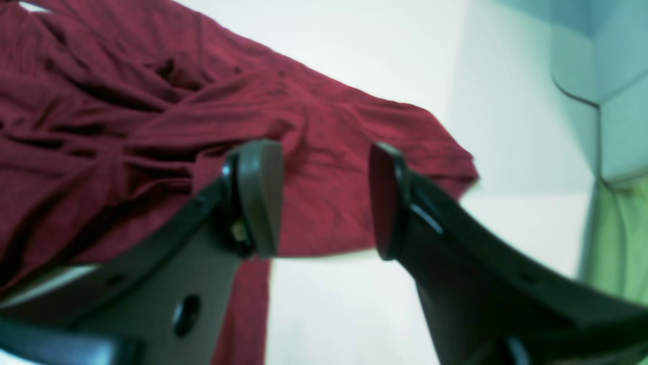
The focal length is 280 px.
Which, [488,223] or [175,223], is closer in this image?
[175,223]

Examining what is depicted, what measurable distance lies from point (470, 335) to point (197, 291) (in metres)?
0.067

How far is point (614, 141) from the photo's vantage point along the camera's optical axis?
27.3cm

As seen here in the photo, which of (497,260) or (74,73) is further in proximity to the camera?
(74,73)

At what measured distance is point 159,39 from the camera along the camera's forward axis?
0.946 ft

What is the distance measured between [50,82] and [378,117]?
0.322 metres

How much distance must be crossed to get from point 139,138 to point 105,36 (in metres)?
0.133

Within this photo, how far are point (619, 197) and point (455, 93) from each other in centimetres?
20.3

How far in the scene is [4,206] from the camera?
22.6cm

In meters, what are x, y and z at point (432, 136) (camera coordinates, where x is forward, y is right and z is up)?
(0.282, 0.109, 0.048)

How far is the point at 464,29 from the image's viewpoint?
12.94 inches

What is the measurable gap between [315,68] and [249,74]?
0.067m

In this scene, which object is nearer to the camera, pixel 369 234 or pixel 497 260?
pixel 497 260

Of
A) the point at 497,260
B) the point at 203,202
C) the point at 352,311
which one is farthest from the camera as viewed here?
the point at 352,311

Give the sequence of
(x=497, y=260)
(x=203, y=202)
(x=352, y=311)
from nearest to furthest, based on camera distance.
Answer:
(x=497, y=260) < (x=203, y=202) < (x=352, y=311)

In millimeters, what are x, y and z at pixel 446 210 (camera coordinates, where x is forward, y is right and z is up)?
(75, 33, -8)

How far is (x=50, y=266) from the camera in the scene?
21.4 centimetres

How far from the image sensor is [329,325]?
0.224 meters

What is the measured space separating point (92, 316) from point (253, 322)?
0.194 m

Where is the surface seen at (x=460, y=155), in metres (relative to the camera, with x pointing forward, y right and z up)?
(0.279, 0.137, 0.028)

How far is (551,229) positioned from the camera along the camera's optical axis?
0.898 feet

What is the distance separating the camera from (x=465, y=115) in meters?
0.296

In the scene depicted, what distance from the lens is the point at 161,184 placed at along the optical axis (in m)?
0.238
